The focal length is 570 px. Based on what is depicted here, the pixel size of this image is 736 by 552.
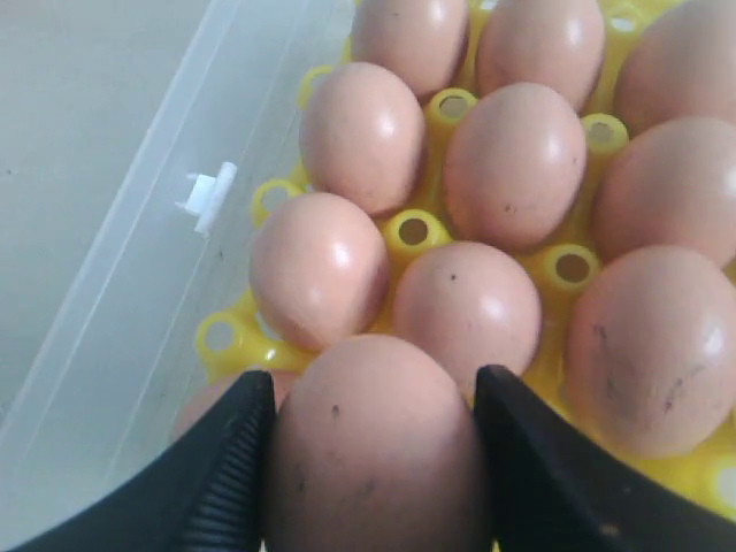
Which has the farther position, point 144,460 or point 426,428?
point 144,460

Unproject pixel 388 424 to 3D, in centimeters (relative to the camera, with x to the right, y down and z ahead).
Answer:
(0.4, 2.8, 9.2)

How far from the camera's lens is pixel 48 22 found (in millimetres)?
291

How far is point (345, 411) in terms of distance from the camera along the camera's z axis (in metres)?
0.094

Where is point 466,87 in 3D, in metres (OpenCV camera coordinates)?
(0.035, -0.057, 0.196)

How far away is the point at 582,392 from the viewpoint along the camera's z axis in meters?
0.150

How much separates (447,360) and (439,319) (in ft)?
0.037

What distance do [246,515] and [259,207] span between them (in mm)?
112

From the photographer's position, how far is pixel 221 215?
0.237m

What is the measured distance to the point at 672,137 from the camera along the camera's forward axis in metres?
0.151

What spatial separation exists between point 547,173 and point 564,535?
10.6 cm

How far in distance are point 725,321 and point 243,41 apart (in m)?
0.189

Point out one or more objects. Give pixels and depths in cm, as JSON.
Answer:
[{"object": "brown egg", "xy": [375, 461], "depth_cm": 8.9}]

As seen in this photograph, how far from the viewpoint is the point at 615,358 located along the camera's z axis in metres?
0.139

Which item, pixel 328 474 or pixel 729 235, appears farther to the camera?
pixel 729 235

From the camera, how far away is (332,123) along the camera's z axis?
0.166 m

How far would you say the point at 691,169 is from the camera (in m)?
0.147

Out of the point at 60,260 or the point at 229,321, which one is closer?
the point at 229,321
